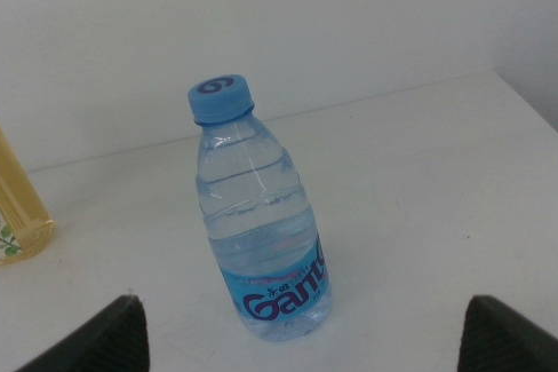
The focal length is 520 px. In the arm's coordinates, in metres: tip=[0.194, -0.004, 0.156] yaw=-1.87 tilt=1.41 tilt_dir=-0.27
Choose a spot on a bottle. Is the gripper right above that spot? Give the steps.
Bottle: at (252, 197)
Spot straight below the gripper: below the picture
Error right in the picture ≈ -0.029 m
Error up in the picture ≈ 0.154 m
Picture right, in the arm's axes = (cos(yaw), sin(yaw)) = (cos(-1.87), sin(-1.87)) = (-0.295, -0.956)
Picture up, in the arm's axes = (-sin(yaw), cos(yaw)) = (0.956, -0.295)
Move = error right × picture right + error up × picture up = -0.029 × (-0.295, -0.956) + 0.154 × (0.956, -0.295) = (0.156, -0.018) m
New position = tip + move = (0.194, -0.004) + (0.156, -0.018) = (0.350, -0.022) m
Distance to move = √(0.156² + (-0.018)²) = 0.157 m
Lined up (within 0.02 m)? 0.157 ≥ 0.02, so no
